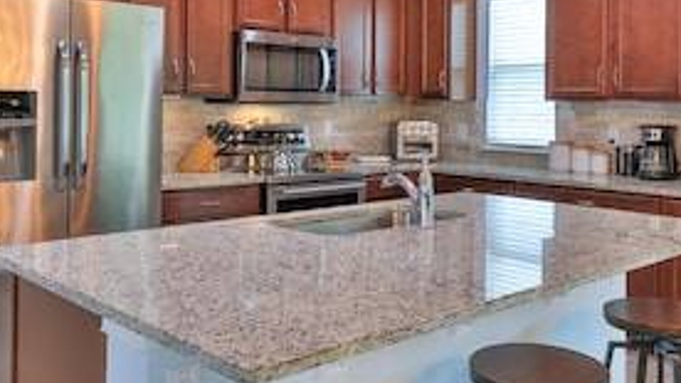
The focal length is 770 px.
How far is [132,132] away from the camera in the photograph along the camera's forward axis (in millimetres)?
3616

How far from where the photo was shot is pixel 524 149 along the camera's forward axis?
5253 millimetres

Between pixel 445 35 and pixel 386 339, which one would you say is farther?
pixel 445 35

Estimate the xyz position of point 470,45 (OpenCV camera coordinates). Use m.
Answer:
(0.94, -1.05, 5.42)

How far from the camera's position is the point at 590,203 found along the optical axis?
415 cm

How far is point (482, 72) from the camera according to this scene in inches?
215

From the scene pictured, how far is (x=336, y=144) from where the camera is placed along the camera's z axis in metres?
5.53

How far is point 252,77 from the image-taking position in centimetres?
461

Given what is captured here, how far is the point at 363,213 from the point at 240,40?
199cm

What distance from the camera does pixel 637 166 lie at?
14.7ft

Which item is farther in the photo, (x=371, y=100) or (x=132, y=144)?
(x=371, y=100)

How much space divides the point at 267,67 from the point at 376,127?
1.31 metres

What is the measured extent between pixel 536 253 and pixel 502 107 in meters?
3.39

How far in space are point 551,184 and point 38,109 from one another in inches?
106

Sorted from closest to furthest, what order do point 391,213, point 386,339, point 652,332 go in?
point 386,339 < point 652,332 < point 391,213

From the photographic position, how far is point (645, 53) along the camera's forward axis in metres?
4.19

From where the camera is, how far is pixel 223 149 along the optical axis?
4.67 meters

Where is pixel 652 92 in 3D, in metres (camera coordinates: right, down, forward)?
(1.75, -0.55, 4.18)

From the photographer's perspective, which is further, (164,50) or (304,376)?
(164,50)

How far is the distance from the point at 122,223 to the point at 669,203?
2.68 meters

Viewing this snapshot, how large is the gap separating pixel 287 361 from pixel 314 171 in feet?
11.1

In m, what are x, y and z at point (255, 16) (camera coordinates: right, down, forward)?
(-0.51, -1.07, 4.61)

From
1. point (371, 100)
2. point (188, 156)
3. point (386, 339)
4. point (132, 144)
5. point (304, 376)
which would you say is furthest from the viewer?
point (371, 100)
